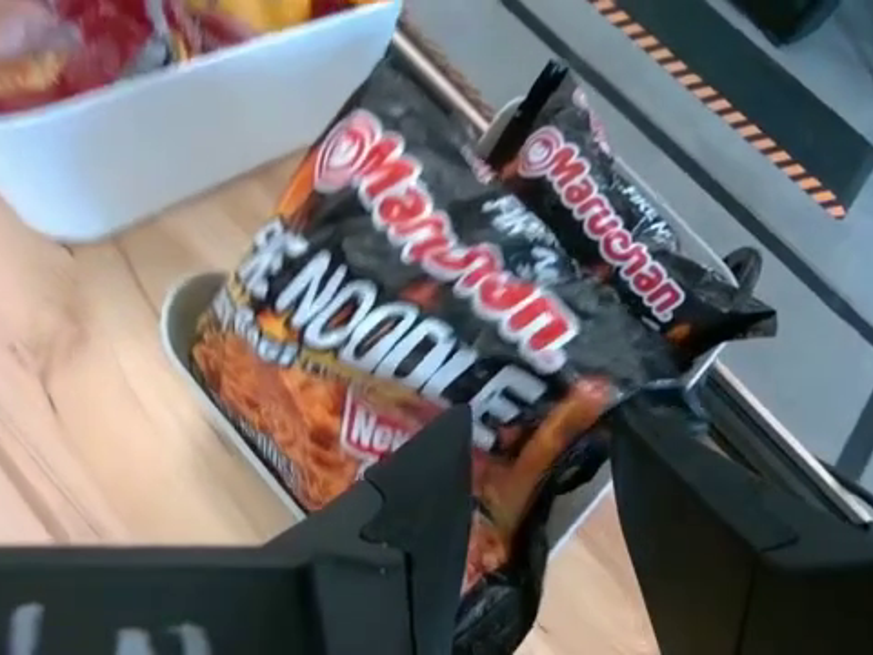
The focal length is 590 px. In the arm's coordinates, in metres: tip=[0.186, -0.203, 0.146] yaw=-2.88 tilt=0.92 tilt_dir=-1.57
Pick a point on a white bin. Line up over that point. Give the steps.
White bin: at (91, 161)
Going straight down, the gripper lands at: (495, 472)
Offset right in the image ≈ -0.133 m
Offset up in the image ≈ 0.123 m
Image right, in the arm's axes = (cos(yaw), sin(yaw)) = (cos(-2.88), sin(-2.88)) = (-0.966, -0.259)
Image up, in the arm's axes = (-sin(yaw), cos(yaw)) = (0.259, -0.966)
Move = offset right · image right + offset up · image up = -0.133 · (-0.966, -0.259) + 0.123 · (0.259, -0.966) = (0.160, -0.084) m
New position = tip + move = (0.186, -0.203) + (0.160, -0.084) = (0.346, -0.287) m
Length of the move = √(0.160² + (-0.084)²) = 0.181 m
Lined up before the move (within 0.02 m)? 0.181 ≥ 0.02, so no
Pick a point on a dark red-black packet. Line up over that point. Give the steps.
Dark red-black packet: at (551, 161)
Going straight down, the gripper lands at: (495, 472)
Offset right in the image ≈ 0.039 m
Offset up in the image ≈ 0.146 m
Image right, in the arm's axes = (cos(yaw), sin(yaw)) = (cos(-2.88), sin(-2.88)) = (-0.966, -0.259)
Image up, in the arm's axes = (-sin(yaw), cos(yaw)) = (0.259, -0.966)
Move = offset right · image right + offset up · image up = 0.039 · (-0.966, -0.259) + 0.146 · (0.259, -0.966) = (0.000, -0.151) m
New position = tip + move = (0.186, -0.203) + (0.000, -0.151) = (0.186, -0.354) m
Length of the move = √(0.000² + (-0.151)²) = 0.151 m
Lined up before the move (within 0.02 m)? 0.151 ≥ 0.02, so no
